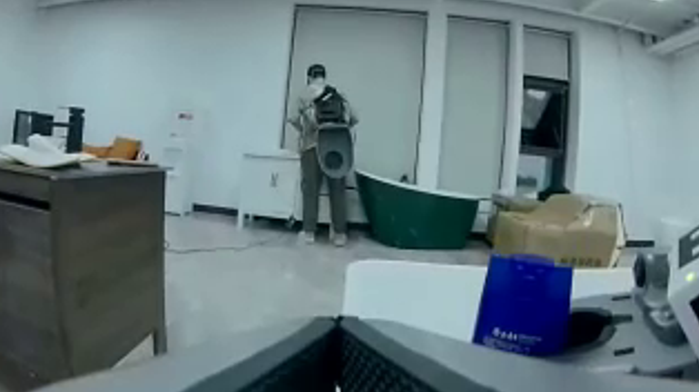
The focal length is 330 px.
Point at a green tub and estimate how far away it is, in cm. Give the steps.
Position in the image: (415, 210)
Edge pixels: (364, 206), (470, 229)
Apparent size = sqrt((470 - 364)^2 + (229 - 206)^2) = 108 px
True size ≈ 104.3 cm
Distance from the camera = focal length * true size / apparent size = 330 * 104.3 / 108 = 318.7 cm
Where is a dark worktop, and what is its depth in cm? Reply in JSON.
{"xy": [101, 172], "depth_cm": 73.7}
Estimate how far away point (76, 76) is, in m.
3.73
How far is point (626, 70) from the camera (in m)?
3.21
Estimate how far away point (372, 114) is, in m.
3.63
